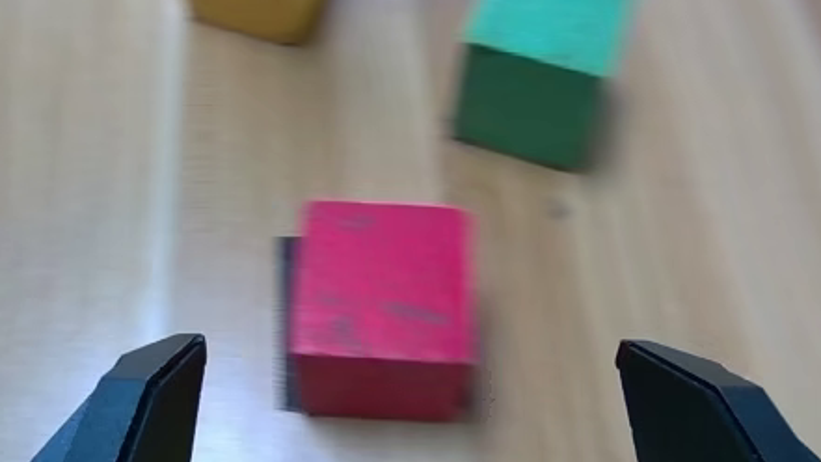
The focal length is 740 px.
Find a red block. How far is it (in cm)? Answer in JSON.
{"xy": [384, 345], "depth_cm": 15.5}
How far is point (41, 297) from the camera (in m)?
0.203
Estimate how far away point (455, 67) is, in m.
0.240
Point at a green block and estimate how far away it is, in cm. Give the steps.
Location: (544, 30)
Endpoints: (464, 40), (607, 77)
Apparent span = √((607 − 464)² + (77 − 40)²) = 148 px
True span ≈ 3.8 cm
Distance = focal length × true span / apparent span = 740 × 3.8 / 148 = 19.0 cm
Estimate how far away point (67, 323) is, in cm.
20.0
